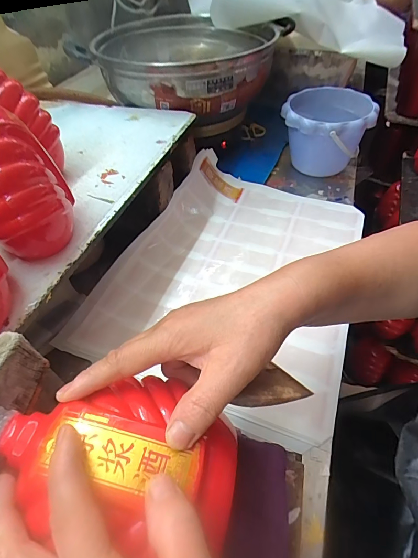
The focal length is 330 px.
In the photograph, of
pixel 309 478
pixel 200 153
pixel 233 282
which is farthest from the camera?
pixel 200 153

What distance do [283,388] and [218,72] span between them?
18.17 inches

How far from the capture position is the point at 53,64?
93.1 centimetres

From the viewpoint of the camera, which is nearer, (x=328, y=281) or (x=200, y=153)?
(x=328, y=281)

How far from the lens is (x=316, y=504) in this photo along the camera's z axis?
0.29 meters

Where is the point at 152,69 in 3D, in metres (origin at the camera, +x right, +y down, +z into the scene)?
(-0.083, -0.309, 0.485)

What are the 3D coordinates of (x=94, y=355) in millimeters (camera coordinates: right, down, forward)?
(-137, 91, 392)

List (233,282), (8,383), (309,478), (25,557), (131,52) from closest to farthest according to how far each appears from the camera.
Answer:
(25,557)
(8,383)
(309,478)
(233,282)
(131,52)

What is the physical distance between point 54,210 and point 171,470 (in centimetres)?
23.9

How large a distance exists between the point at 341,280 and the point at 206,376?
0.401 feet

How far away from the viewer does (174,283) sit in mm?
457

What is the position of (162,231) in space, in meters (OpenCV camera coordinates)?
(-0.070, -0.071, 0.490)

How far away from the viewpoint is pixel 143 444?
0.19m

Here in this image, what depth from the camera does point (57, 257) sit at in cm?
32.7

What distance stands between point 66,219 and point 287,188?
0.41m

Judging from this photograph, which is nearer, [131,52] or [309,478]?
[309,478]

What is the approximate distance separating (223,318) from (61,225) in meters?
0.20

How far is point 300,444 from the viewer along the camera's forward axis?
323 mm

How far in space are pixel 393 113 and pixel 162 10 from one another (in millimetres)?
756

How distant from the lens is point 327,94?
596 millimetres

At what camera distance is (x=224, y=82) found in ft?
1.63

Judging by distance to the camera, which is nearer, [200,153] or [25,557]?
[25,557]

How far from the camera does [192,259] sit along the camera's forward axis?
48.6 cm
